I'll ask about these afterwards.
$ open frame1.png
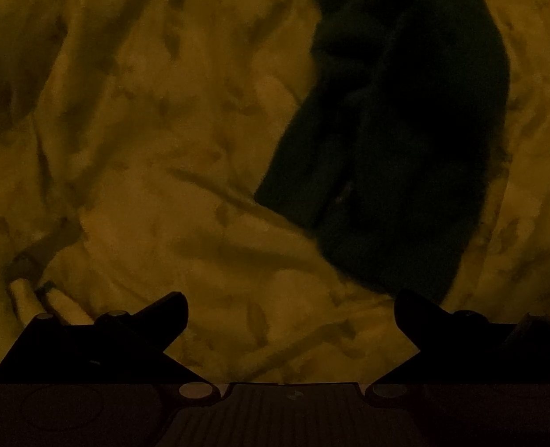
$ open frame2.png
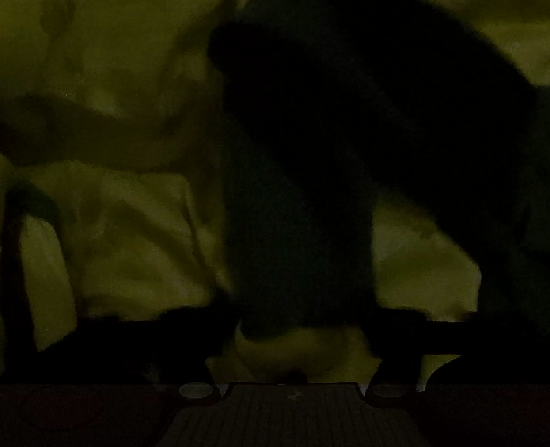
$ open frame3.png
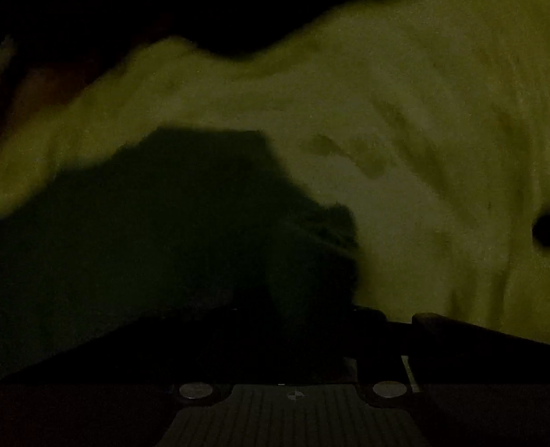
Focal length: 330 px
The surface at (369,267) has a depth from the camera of 197 millimetres.
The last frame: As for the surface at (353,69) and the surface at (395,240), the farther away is the surface at (353,69).
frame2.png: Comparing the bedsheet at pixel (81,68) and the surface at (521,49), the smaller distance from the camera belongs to the bedsheet at pixel (81,68).
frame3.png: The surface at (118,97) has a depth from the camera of 306 millimetres.
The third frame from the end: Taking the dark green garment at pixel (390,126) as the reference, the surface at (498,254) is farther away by 41 millimetres.
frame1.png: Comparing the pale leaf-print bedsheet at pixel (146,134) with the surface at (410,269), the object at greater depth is the pale leaf-print bedsheet at pixel (146,134).
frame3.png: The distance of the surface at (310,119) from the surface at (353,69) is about 76 millimetres.
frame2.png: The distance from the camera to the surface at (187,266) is 150 millimetres.
